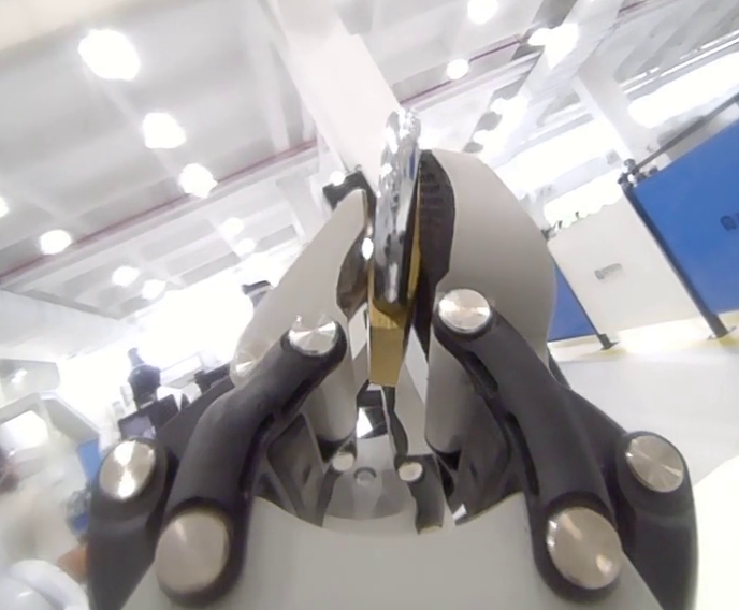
Query: please estimate depth for the spot at <312, 401>
Reply in plain English.
Result: Depth: 10.1 cm.
Query: Depth to the spot at <310, 423>, please. Reply in plain English.
Result: I'd say 10.5 cm.
Query: I'd like to know the distance between the spot at <540, 133> and the spot at <135, 549>. Reply in plain English.
Result: Best guess: 757.2 cm.
